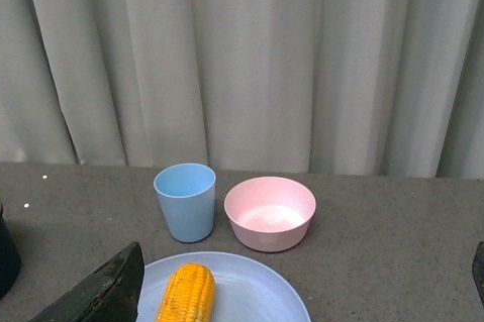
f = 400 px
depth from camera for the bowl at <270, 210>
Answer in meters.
Around 0.581 m
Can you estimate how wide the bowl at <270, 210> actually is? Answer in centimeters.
Around 11.4 cm
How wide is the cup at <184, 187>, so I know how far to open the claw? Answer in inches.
Around 2.6 in
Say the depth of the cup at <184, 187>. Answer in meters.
Around 0.551 m
